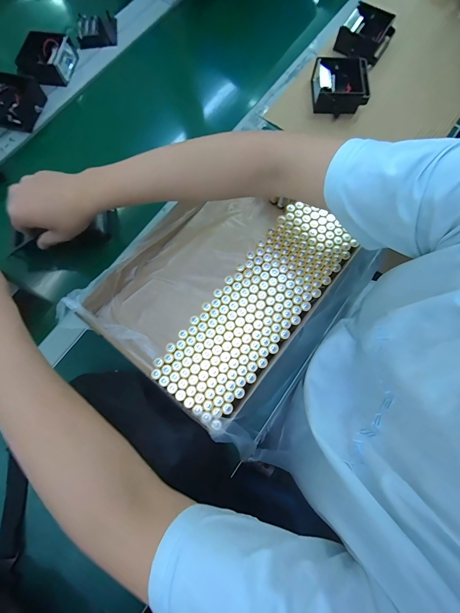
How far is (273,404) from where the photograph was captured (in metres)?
0.398

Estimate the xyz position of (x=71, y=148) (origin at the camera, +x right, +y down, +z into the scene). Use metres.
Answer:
(-0.502, -0.502, 0.885)

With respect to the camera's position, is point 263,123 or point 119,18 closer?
point 263,123

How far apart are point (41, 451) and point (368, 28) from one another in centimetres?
84.0

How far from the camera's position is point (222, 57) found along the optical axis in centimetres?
78.4

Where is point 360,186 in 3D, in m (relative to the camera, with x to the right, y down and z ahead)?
(0.123, -0.113, 0.263)

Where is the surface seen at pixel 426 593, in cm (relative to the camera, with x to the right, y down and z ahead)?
(10.8, 15.8, 15.4)

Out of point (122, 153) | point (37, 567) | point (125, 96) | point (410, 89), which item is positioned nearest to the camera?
point (37, 567)

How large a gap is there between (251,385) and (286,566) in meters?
0.187

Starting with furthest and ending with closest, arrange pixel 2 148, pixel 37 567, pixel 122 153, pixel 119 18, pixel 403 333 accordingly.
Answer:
pixel 122 153
pixel 119 18
pixel 2 148
pixel 37 567
pixel 403 333

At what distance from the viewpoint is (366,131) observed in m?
0.806

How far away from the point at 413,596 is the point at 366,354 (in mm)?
191

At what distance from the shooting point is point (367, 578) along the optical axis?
0.175 m

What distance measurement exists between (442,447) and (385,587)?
89 millimetres

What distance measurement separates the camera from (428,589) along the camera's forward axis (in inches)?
6.08

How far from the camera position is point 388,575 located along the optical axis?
0.555ft

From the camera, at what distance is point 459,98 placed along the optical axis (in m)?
0.668

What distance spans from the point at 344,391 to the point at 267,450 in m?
0.151

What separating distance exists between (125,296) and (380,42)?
0.695 meters

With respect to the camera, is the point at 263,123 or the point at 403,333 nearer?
the point at 403,333

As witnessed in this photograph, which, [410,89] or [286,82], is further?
[410,89]

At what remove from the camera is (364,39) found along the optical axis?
53.2cm

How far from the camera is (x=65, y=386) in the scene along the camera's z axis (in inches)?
11.13
